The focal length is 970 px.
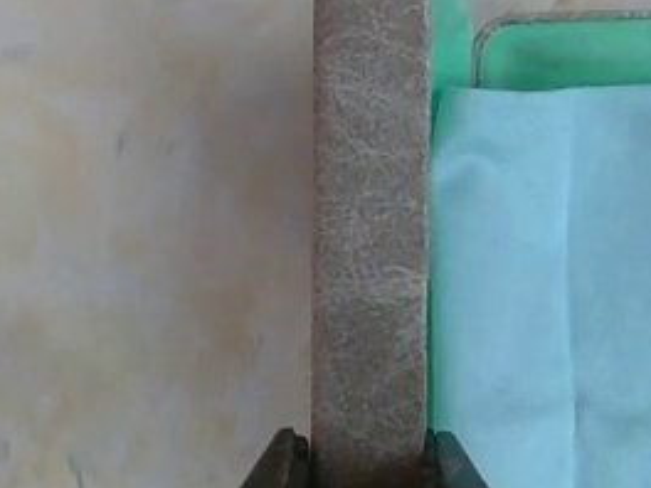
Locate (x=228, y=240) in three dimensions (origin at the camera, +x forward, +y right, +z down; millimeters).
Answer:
(228, -23, -1)

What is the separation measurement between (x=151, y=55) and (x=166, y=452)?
0.305ft

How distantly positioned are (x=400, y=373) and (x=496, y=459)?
7.2 centimetres

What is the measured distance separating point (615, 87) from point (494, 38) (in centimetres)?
2.7

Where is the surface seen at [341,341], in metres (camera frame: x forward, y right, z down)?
(0.132, 0.002, 0.013)

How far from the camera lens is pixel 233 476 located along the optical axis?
0.232 metres

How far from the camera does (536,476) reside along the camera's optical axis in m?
0.197

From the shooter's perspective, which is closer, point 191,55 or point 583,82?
point 583,82

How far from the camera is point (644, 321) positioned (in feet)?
0.651

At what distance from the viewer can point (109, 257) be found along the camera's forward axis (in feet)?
0.746

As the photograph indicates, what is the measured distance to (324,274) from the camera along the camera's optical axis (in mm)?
132

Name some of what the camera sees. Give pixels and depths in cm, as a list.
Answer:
- case lid [376,235]: 13.1 cm
- blue cloth [600,309]: 20.0 cm

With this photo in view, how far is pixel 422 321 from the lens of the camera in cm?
13.0

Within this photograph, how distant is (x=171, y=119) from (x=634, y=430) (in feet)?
0.407

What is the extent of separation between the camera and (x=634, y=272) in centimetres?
19.9

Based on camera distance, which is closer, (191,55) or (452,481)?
(452,481)

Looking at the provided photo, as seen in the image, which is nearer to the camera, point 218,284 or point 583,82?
point 583,82

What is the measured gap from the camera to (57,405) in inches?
9.04
